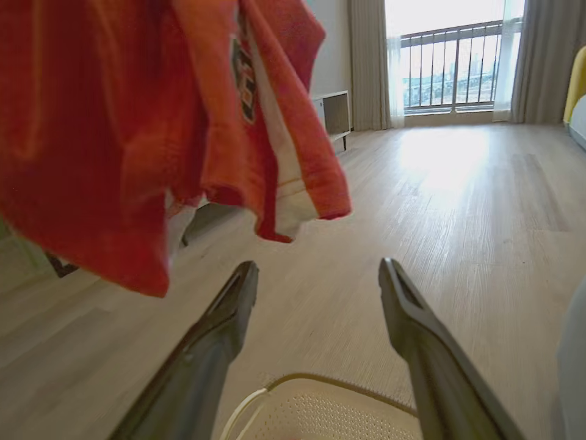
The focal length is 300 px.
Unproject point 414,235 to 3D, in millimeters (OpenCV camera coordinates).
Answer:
(474, 62, 1148)

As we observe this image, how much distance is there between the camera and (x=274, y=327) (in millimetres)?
833

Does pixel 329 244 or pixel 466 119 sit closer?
pixel 329 244

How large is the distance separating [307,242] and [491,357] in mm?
737

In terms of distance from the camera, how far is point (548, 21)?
7.689ft

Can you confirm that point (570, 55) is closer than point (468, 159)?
No

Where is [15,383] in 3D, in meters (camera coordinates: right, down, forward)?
(-0.730, 0.430, 0.814)

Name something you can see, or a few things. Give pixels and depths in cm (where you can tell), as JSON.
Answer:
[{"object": "wooden floor", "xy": [444, 201], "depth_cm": 138.0}, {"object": "cream basket", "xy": [321, 410], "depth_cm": 47.6}, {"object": "badge", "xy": [244, 80]}, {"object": "red garment", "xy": [78, 122]}]

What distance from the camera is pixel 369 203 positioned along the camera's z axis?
1.501 metres

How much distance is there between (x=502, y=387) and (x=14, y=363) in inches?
49.42

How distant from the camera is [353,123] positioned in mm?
3584

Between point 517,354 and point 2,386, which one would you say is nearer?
point 517,354

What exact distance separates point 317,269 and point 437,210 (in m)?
0.650

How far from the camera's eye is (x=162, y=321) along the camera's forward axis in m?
0.942

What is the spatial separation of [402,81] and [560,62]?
1428 mm

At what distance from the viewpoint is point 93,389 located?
749mm

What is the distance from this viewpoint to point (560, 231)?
1005 mm

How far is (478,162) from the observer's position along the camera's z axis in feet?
6.016
